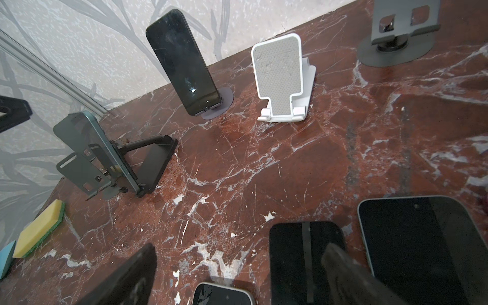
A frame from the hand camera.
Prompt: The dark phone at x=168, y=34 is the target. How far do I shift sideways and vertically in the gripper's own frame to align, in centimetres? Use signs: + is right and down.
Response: [-10.6, -12.3]

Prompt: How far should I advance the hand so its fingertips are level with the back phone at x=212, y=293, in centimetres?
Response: 3.9

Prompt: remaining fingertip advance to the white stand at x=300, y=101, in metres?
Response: 0.202

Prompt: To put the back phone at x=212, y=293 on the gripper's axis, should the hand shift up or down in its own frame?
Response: down

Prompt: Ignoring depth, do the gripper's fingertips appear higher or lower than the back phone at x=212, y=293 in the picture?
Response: Higher.

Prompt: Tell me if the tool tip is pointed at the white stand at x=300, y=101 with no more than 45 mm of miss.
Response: No.

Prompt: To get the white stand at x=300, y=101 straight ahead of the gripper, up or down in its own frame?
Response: up

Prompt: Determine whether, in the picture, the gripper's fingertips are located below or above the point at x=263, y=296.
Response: Above.

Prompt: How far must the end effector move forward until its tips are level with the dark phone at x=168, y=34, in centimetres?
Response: 26.3

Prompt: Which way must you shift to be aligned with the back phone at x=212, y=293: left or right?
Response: left

